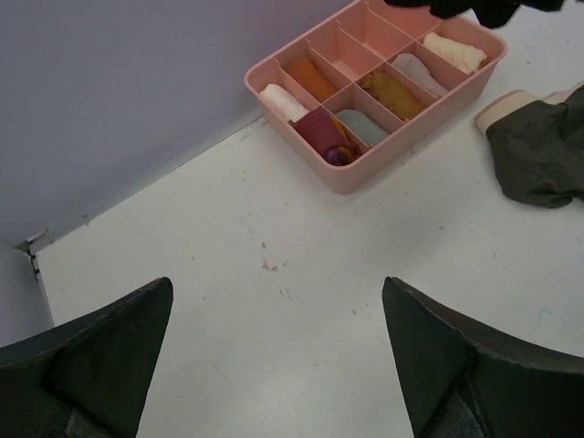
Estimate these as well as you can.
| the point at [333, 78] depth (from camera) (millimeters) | 541 |
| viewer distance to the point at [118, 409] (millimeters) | 100 |
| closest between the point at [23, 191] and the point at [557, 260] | point at [557, 260] |
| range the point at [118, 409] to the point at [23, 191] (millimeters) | 535 |
